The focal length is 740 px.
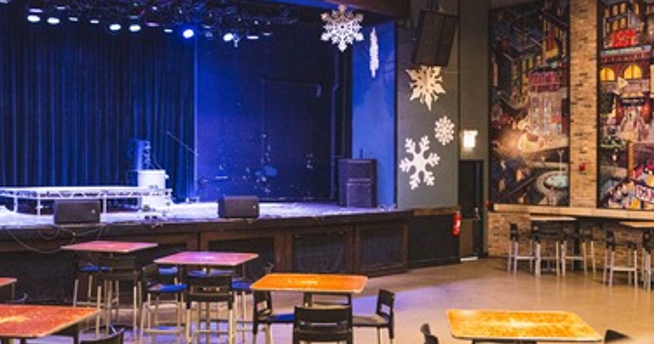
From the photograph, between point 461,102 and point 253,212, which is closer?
point 253,212

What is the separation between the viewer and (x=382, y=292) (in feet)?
17.6

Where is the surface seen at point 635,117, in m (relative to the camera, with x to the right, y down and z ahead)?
(4.63, -0.81, 11.14)

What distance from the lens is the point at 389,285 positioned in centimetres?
1013

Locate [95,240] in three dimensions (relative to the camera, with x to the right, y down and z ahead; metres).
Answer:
(-2.65, 0.77, 8.44)

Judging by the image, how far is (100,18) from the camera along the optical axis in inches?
458

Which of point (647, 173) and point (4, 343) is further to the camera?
point (647, 173)

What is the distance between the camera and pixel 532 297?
9127mm

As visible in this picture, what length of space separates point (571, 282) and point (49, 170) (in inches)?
339

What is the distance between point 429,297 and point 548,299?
1422 mm

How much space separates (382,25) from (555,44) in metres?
2.90

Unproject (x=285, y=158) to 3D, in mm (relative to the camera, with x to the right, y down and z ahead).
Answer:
(-798, -268, 14060)

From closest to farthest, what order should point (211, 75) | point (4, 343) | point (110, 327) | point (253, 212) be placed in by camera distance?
point (4, 343) → point (110, 327) → point (253, 212) → point (211, 75)

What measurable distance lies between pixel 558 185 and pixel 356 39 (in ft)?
13.5

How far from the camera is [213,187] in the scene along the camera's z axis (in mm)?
13647

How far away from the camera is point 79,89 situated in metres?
13.0

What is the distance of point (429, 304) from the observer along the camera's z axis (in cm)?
875

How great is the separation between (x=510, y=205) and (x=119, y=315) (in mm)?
7182

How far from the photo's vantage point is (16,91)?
1236 centimetres

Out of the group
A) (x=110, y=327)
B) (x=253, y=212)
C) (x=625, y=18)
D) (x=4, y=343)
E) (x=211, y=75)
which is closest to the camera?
(x=4, y=343)

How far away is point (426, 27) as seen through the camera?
11270mm

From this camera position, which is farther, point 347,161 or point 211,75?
point 211,75

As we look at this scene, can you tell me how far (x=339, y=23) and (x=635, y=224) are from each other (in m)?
5.10
